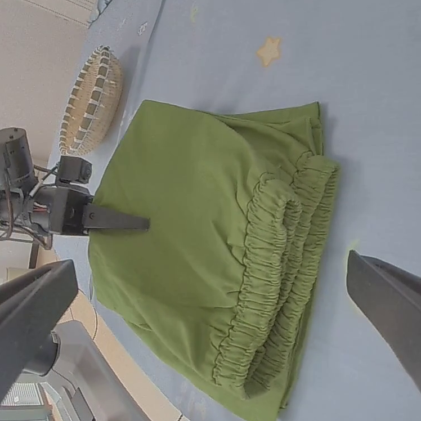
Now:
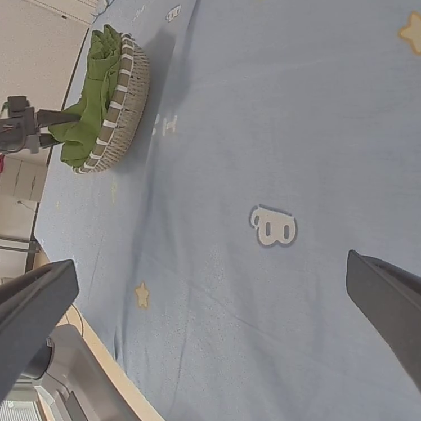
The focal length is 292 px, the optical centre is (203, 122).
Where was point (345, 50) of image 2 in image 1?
[228, 64]
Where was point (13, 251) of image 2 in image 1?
[18, 242]
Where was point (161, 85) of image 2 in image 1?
[129, 88]
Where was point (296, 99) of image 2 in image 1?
[199, 99]
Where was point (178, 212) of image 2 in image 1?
hidden
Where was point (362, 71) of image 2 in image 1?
[234, 79]
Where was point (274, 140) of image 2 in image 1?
hidden
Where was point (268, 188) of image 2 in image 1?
hidden
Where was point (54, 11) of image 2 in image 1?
[55, 14]
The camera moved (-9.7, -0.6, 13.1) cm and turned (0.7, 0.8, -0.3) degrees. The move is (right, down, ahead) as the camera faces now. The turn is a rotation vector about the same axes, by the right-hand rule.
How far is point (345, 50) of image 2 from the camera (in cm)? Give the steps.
In image 1: (228, 64)
Lens distortion: too large to triangulate
Depth ≈ 23.7 cm
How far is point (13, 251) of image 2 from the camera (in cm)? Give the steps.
In image 1: (18, 242)
Lens distortion: too large to triangulate
Depth ≈ 279.4 cm
